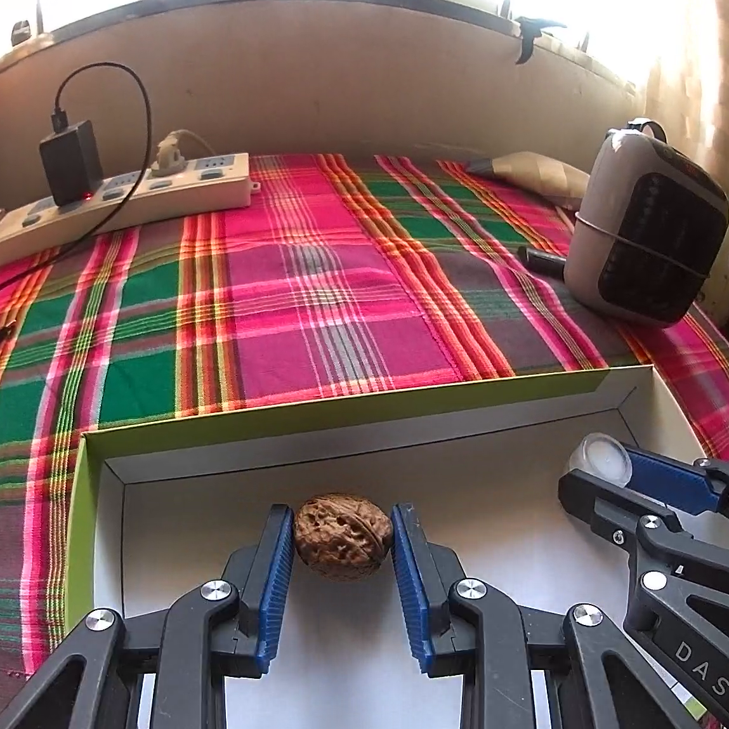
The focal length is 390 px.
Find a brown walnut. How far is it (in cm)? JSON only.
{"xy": [342, 535], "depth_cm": 10.4}
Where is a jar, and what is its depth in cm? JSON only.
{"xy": [601, 459], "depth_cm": 13.2}
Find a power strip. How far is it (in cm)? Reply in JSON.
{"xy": [188, 193], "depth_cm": 24.3}
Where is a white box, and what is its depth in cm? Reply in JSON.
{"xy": [276, 450], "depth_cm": 13.1}
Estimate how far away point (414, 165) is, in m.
0.359
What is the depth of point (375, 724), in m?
0.092
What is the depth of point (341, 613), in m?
0.113
